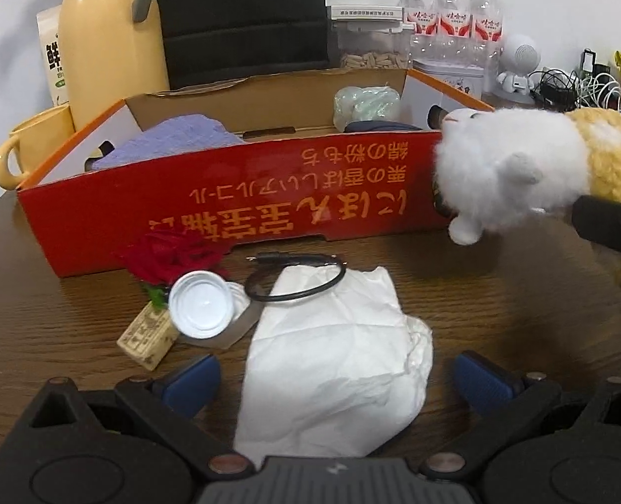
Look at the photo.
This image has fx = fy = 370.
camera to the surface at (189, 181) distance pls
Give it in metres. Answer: 0.19 metres
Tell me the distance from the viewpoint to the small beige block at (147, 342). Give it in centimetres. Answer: 16 centimetres
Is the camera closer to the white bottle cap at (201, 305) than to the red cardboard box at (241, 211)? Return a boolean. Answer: True
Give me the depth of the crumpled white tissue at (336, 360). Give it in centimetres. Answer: 14 centimetres
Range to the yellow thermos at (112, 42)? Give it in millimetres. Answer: 337 millimetres
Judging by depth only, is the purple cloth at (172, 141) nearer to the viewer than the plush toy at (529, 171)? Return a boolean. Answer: False
